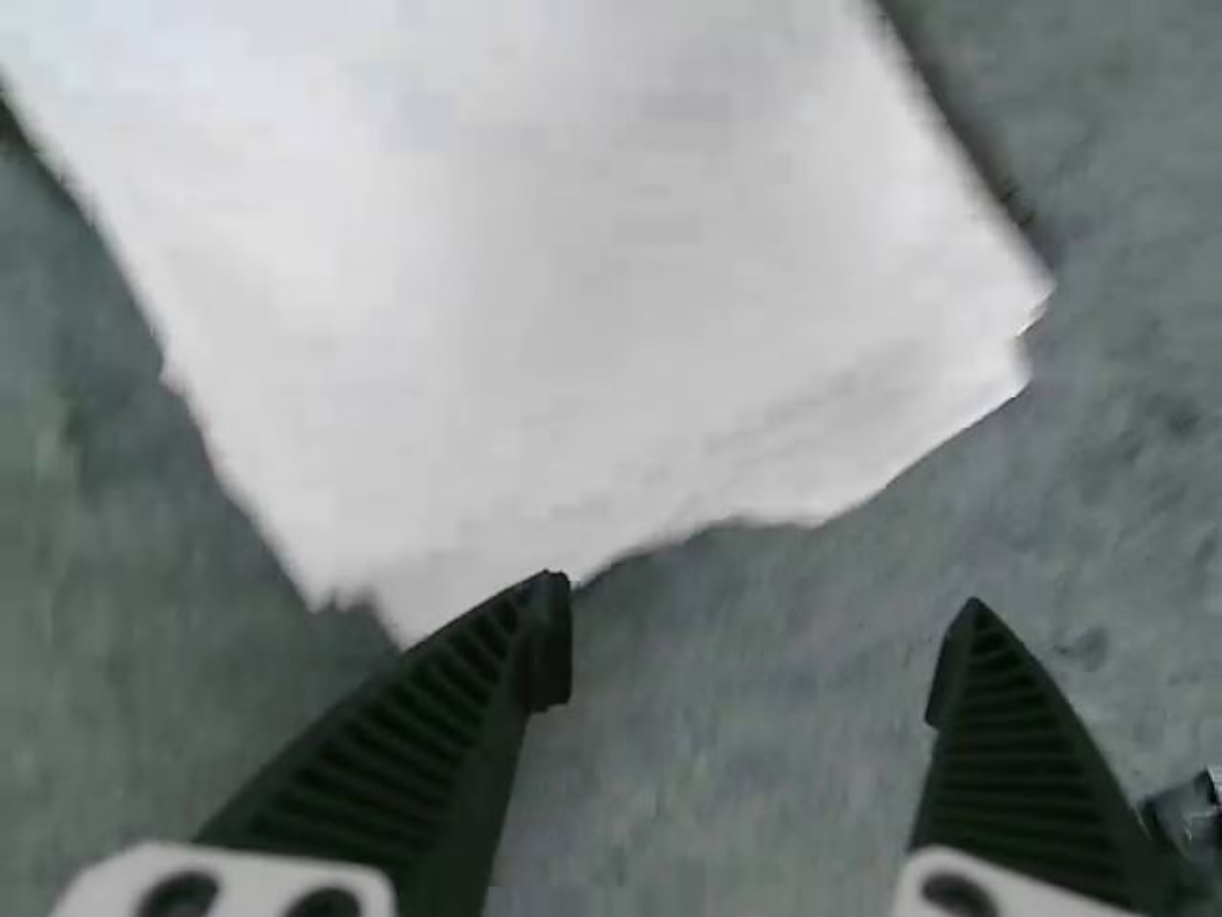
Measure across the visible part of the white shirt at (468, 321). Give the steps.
Real span ≈ 22.9 cm
Edges: (147, 321), (1033, 321)
Span in pixels = 1033 - 147 = 886 px
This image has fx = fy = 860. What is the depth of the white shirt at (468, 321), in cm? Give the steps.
Depth = focal length × real span / span in pixels = 860 × 22.9 / 886 = 22.2 cm
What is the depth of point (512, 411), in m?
0.22
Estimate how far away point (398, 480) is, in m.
0.22
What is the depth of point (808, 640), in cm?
23.6
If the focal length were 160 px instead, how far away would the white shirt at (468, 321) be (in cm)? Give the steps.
Depth = focal length × real span / span in pixels = 160 × 22.9 / 886 = 4.1 cm
